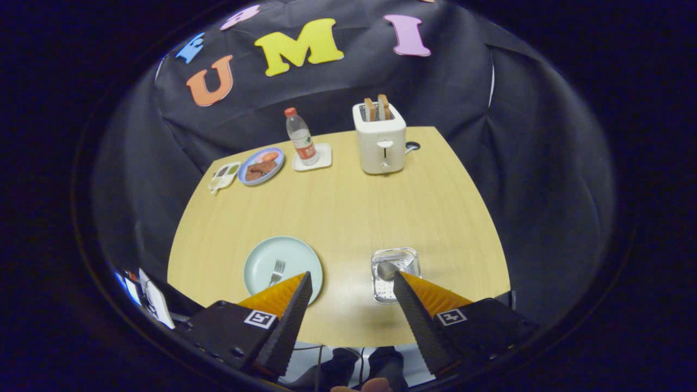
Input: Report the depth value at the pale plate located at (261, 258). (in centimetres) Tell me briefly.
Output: The pale plate located at (261, 258) sits about 35.6 cm away.
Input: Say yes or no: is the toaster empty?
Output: No, it holds bread.
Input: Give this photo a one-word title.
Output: Breakfast
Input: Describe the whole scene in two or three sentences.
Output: A light wooden table holds a white toaster with bread in it, a bottle with a red cap, a plate of food, a pale plate with a fork and a shiny metallic tray. Dark fabric hangs behind the table, decorated with large colorful letters. Two gripper jaws with black and orange parts reach in from the bottom of the view.
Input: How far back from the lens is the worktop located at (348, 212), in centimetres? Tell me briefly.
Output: I'd estimate 42.8 cm.
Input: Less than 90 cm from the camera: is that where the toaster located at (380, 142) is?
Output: yes
